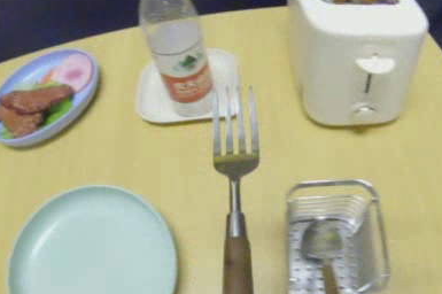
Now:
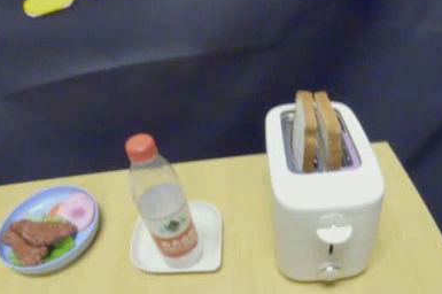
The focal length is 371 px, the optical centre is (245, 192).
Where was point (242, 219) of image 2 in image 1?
[257, 72]
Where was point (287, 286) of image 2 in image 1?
[315, 132]
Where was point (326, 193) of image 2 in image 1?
[364, 23]
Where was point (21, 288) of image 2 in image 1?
[15, 164]
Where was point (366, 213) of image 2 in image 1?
[410, 44]
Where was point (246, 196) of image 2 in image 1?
[260, 49]
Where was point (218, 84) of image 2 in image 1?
out of view
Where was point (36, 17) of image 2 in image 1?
out of view
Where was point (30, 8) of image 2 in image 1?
out of view
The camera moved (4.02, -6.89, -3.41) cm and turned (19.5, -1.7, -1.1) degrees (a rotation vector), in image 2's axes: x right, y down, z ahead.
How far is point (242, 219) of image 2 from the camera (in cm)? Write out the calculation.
In image 1: (257, 72)
Lens distortion: too large to triangulate
Depth by eye ≈ 55.4 cm
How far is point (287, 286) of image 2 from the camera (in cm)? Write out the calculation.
In image 1: (315, 132)
Lens distortion: too large to triangulate
Depth by eye ≈ 45.4 cm
